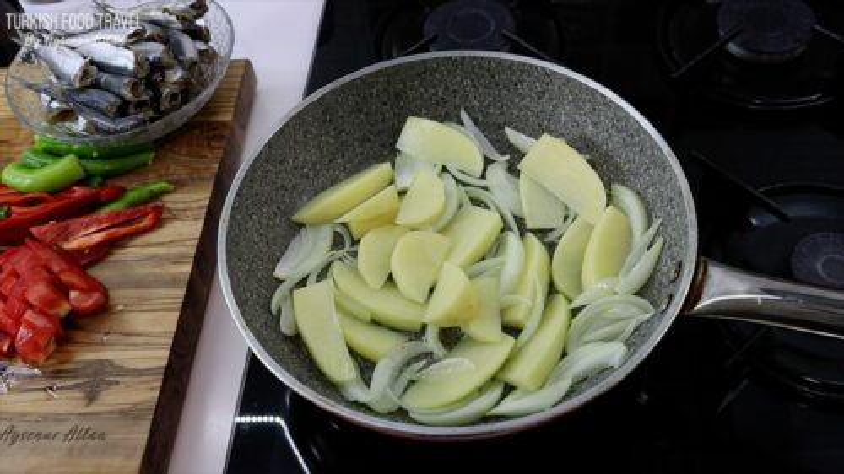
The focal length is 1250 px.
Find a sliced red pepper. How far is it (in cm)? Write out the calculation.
Position in the image: (100, 228)
Endpoints: (37, 238), (161, 216)
Apparent size = sqrt((161 - 37)^2 + (238 - 216)^2) = 126 px
True size: about 8.1 cm
Depth = focal length * true size / apparent size = 1250 * 8.1 / 126 = 80.4 cm
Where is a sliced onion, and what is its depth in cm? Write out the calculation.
Position in the image: (562, 378)
Endpoints: (488, 414), (623, 344)
Apparent size = sqrt((623 - 488)^2 + (414 - 344)^2) = 152 px
True size: about 8.2 cm
Depth = focal length * true size / apparent size = 1250 * 8.2 / 152 = 67.4 cm
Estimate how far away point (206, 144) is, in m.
0.850
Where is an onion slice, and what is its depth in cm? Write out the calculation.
Position in the image: (463, 409)
Endpoints: (419, 422), (503, 392)
Apparent size = sqrt((503 - 419)^2 + (422 - 392)^2) = 89 px
True size: about 4.8 cm
Depth = focal length * true size / apparent size = 1250 * 4.8 / 89 = 67.4 cm
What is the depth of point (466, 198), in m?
0.781
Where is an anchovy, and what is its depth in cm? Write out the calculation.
Position in the image: (105, 37)
Endpoints: (56, 41), (144, 34)
Apparent size = sqrt((144 - 56)^2 + (41 - 34)^2) = 88 px
True size: about 5.8 cm
Depth = focal length * true size / apparent size = 1250 * 5.8 / 88 = 82.4 cm
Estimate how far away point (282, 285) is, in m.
0.736
